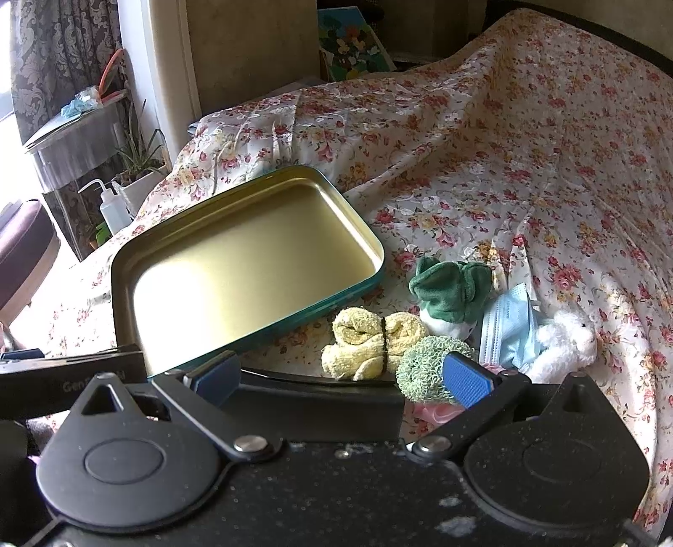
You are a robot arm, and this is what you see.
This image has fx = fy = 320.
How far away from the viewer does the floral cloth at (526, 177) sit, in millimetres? Roughly 471 millimetres.
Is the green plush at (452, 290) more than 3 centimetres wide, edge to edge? Yes.
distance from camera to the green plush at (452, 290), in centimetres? Close to 25.7 centimetres.
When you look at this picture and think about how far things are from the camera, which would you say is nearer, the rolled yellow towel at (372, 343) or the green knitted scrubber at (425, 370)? the green knitted scrubber
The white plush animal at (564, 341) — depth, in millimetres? About 230 millimetres from the camera.
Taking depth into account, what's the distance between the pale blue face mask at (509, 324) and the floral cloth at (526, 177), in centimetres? My estimate is 35.5 centimetres.
